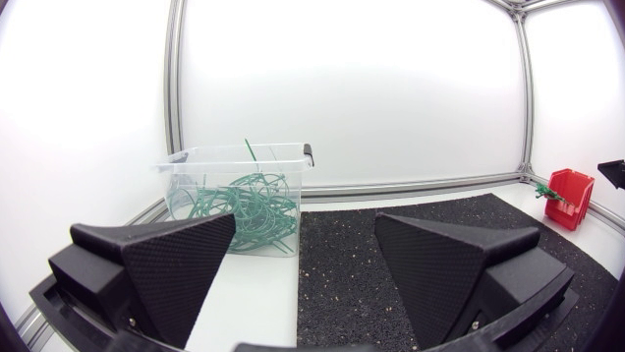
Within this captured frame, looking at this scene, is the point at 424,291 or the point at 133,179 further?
the point at 133,179

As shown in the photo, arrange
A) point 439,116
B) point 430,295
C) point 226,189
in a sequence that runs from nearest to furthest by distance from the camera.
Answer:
point 430,295, point 226,189, point 439,116

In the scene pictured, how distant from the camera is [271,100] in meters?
0.575

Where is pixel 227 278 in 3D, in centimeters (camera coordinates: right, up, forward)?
(-13.2, -16.5, 30.9)

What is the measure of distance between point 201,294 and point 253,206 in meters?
0.268

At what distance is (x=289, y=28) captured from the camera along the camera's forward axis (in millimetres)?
517

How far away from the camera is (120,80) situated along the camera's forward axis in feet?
1.048

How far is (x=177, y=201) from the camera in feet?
1.120

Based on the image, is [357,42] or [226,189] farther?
[357,42]

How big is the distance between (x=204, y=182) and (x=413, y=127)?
1.888 ft

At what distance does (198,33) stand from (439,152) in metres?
0.841

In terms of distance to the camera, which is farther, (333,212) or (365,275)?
(333,212)

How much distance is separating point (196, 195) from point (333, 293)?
0.863ft

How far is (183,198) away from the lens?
0.339 meters

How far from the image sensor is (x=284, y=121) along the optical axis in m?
0.592

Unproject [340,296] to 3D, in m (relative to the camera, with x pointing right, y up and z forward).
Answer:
(0.038, -0.161, 0.265)

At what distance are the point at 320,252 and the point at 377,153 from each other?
14.60 inches

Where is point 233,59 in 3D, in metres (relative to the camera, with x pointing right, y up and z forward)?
(-0.221, 0.324, 0.535)

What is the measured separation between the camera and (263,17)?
0.503 metres

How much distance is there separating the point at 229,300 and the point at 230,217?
24.0cm

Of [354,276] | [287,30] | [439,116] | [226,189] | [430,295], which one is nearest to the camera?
[430,295]

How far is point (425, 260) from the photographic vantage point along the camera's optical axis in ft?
0.219

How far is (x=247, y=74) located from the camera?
1.804 feet
